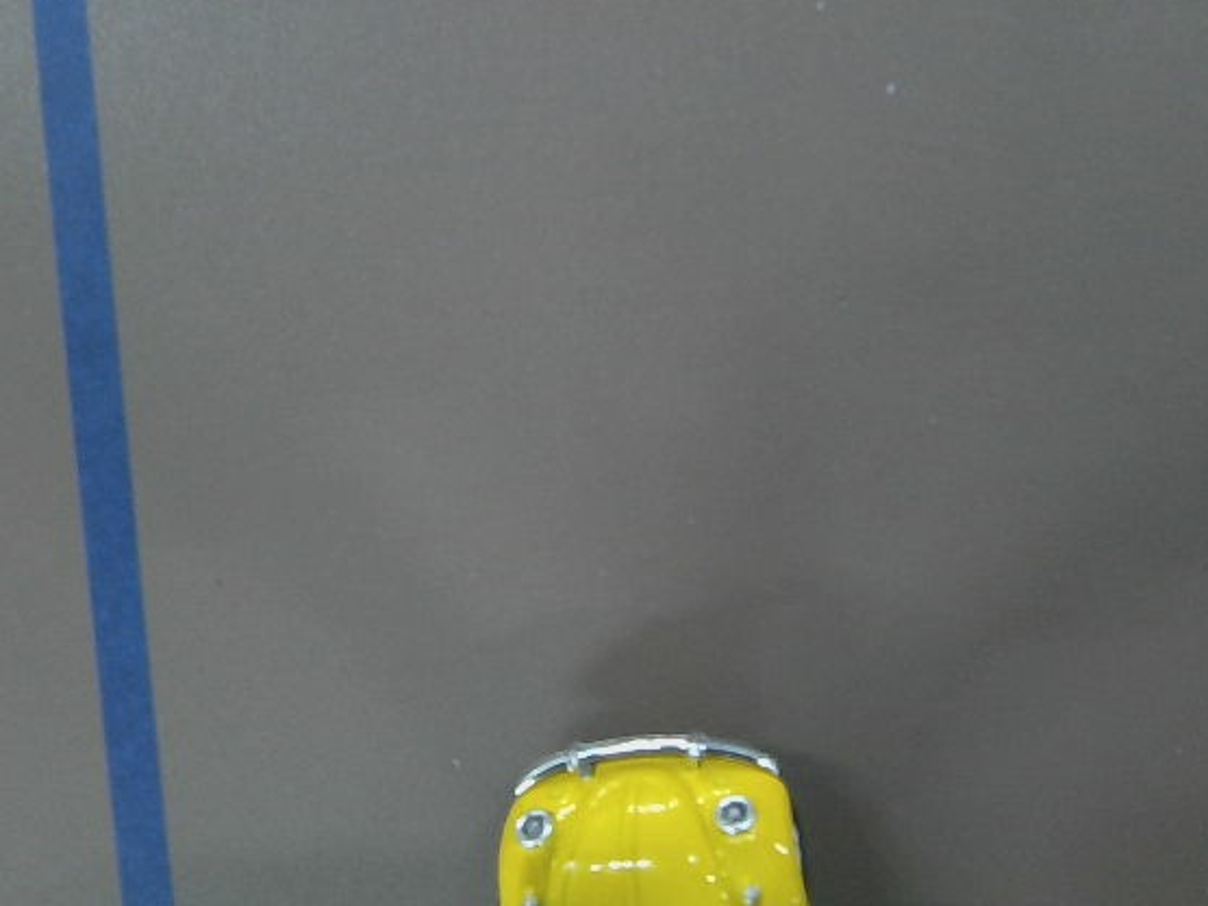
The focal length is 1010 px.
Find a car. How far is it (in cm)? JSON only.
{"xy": [648, 837], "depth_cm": 14.2}
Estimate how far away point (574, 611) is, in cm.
17.6
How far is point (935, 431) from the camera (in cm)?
16.8
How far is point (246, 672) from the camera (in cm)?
18.2
